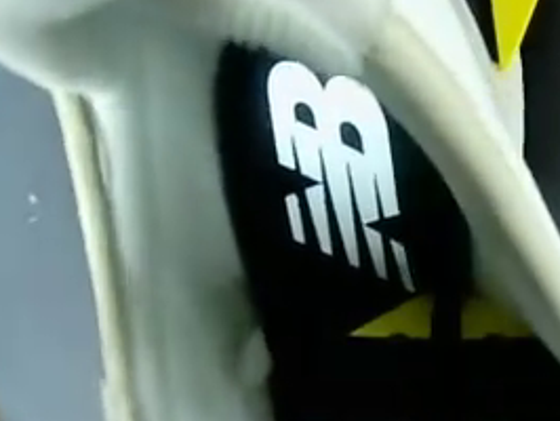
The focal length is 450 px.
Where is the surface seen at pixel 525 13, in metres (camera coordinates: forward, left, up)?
(0.076, -0.050, 0.042)

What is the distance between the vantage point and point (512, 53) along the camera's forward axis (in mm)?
82

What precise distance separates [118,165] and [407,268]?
2.92 inches

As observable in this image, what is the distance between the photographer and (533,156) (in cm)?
11.2

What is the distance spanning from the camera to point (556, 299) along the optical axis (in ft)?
0.202

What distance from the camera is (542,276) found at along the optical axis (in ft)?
0.199

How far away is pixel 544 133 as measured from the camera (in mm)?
109

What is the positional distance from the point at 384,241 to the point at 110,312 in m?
0.069

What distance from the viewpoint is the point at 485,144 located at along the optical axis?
0.053 m

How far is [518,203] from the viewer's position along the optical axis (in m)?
0.056

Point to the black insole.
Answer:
(327, 165)

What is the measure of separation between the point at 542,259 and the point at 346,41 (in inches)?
1.74

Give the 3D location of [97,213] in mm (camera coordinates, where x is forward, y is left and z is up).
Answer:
(80, 35, -2)

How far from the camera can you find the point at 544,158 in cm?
11.1
